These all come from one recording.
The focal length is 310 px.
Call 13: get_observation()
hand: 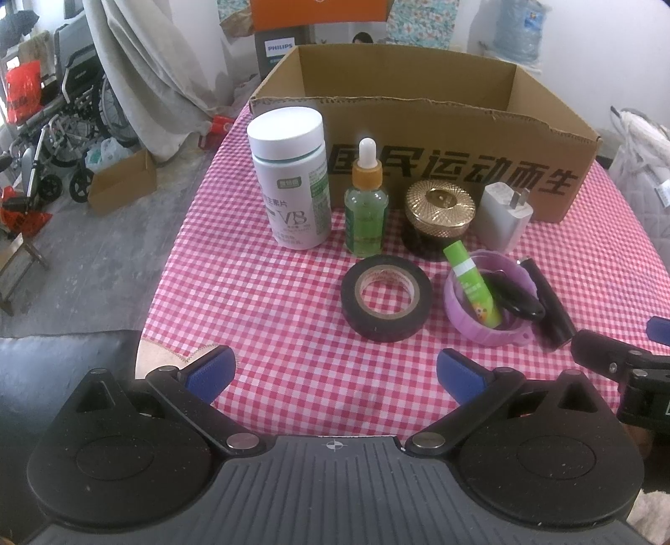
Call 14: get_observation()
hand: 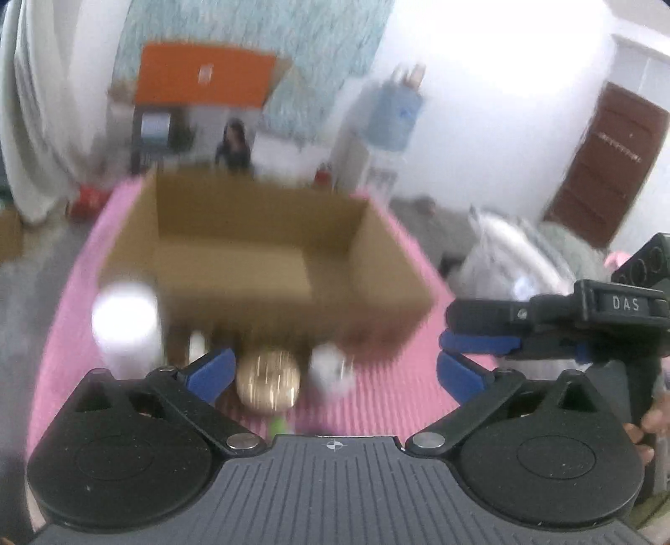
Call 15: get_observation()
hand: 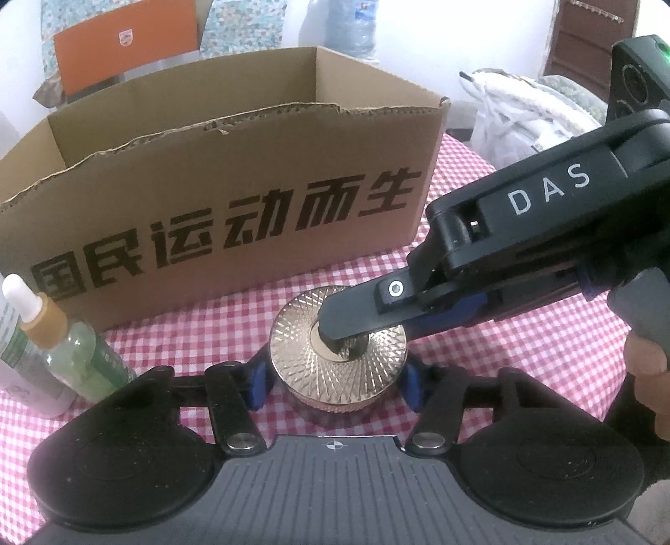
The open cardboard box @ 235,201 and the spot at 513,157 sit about sixty centimetres from each other.
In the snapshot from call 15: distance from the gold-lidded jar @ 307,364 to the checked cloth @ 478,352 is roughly eleven centimetres
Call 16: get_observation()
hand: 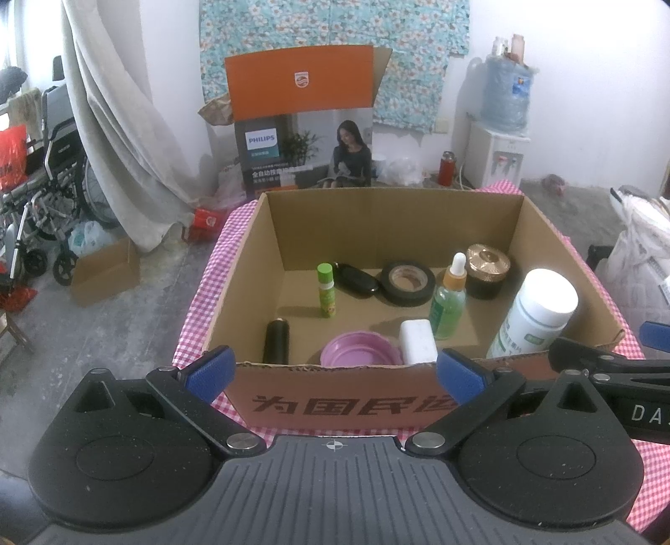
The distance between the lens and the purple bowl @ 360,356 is twenty-eight centimetres.
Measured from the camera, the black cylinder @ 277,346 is twenty-eight centimetres away.
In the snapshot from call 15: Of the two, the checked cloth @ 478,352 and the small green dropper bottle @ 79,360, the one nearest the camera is the small green dropper bottle.
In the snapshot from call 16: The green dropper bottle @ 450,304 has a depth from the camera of twenty-seven centimetres.
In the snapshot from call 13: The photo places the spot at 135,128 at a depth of ninety-seven centimetres.
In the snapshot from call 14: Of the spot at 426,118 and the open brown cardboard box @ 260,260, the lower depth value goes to the open brown cardboard box @ 260,260.
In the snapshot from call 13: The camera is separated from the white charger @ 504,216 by twenty-two centimetres.
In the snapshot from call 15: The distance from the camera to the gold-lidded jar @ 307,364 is twelve centimetres.
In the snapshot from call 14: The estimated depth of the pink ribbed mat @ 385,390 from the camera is thirty-two centimetres.
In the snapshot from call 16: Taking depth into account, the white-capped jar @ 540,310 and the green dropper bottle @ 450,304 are nine centimetres apart.
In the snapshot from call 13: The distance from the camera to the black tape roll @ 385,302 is twenty-two centimetres.
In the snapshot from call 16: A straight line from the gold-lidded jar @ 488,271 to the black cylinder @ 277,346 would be twenty-three centimetres long.
